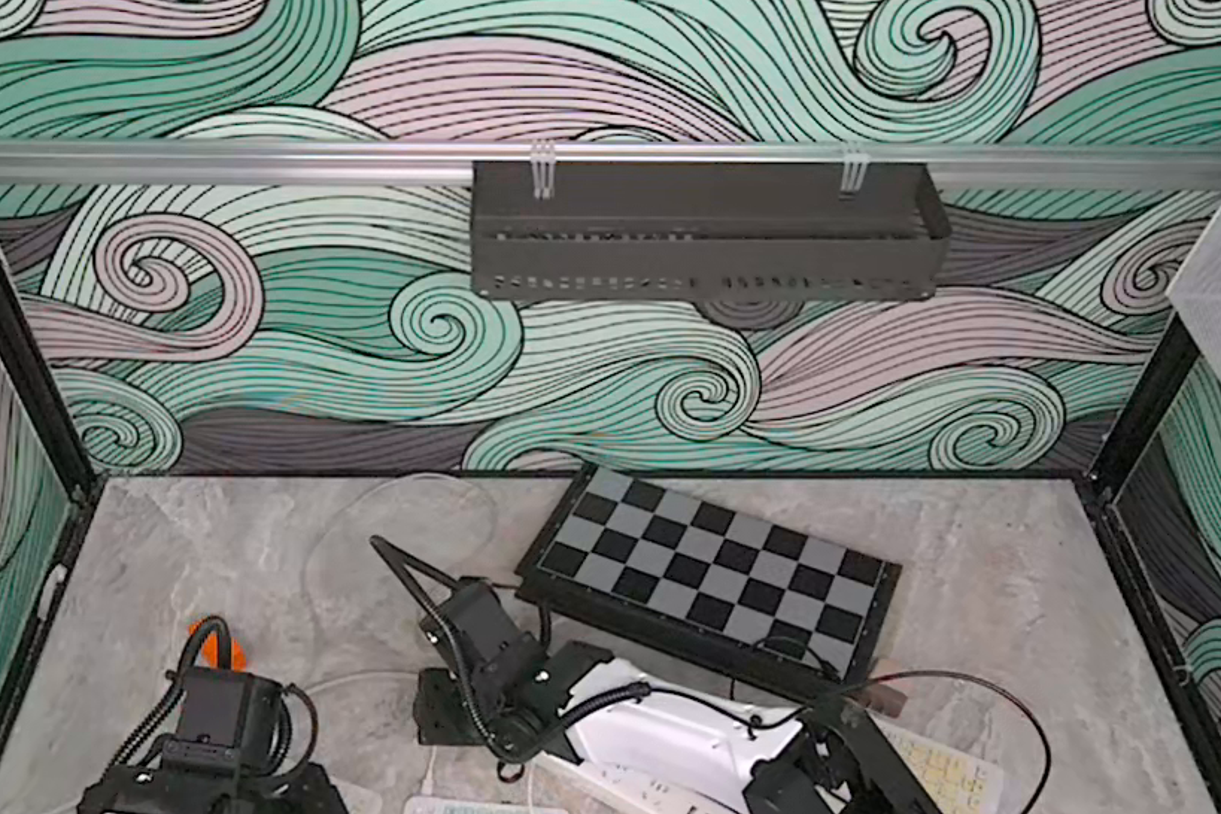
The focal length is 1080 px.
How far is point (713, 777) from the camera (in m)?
0.654
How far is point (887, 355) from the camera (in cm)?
117.1
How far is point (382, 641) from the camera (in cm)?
109.8
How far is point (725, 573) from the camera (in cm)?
110.2
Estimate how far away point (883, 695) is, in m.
1.025
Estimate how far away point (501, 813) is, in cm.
96.6
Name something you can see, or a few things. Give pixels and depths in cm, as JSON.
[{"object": "black white chessboard", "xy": [619, 549], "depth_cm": 112.1}]
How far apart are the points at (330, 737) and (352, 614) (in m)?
0.145
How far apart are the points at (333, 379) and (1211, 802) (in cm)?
96.3
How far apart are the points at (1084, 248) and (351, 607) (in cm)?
81.7
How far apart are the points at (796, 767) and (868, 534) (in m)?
0.606
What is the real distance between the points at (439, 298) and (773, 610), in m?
0.464
